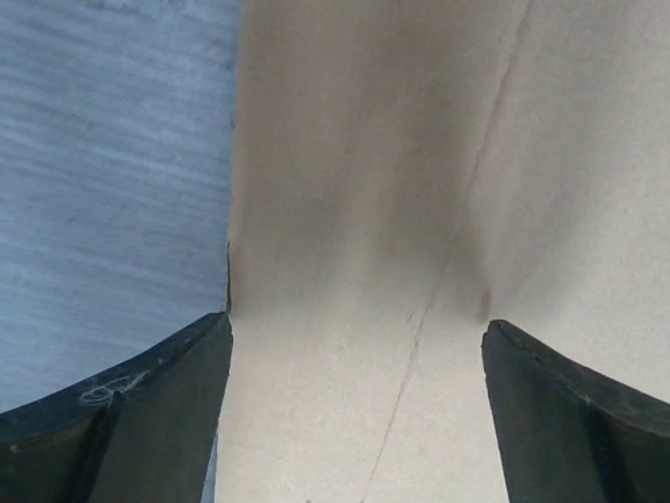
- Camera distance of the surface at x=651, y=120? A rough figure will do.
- 12 centimeters, roughly.
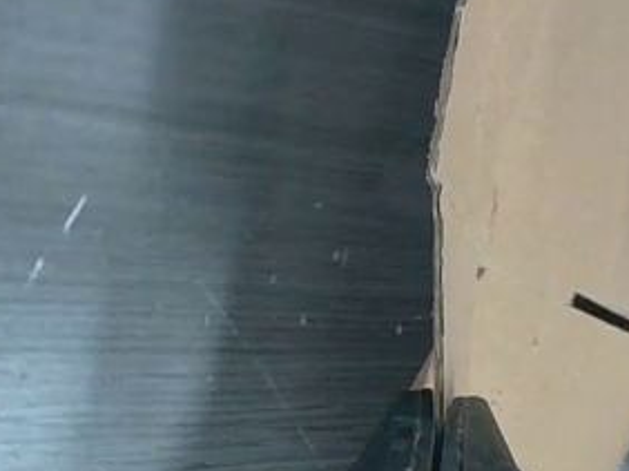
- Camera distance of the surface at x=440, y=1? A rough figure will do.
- 28 centimeters, roughly.
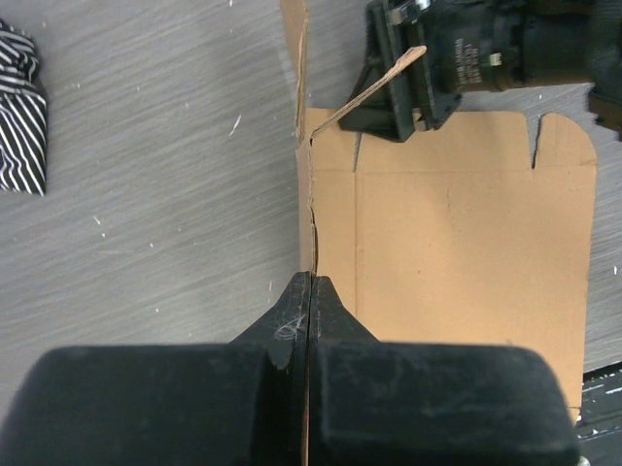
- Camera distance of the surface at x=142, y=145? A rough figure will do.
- 41 centimeters, roughly.
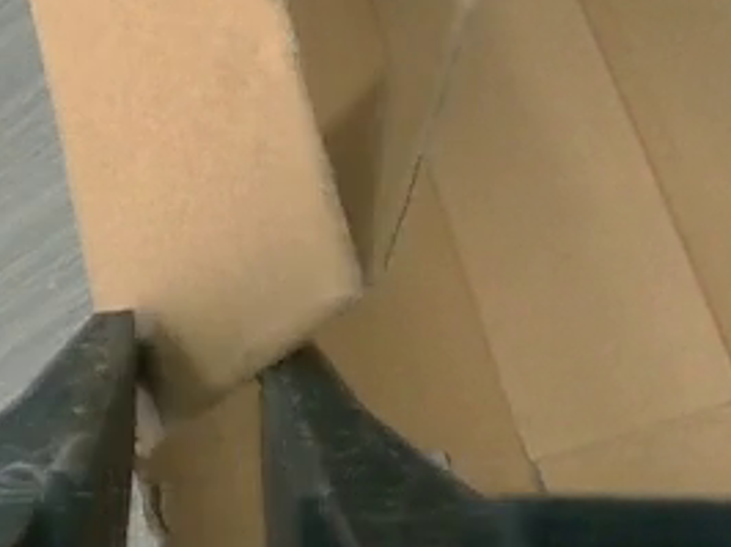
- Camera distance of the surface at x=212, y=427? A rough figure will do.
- 15 centimeters, roughly.
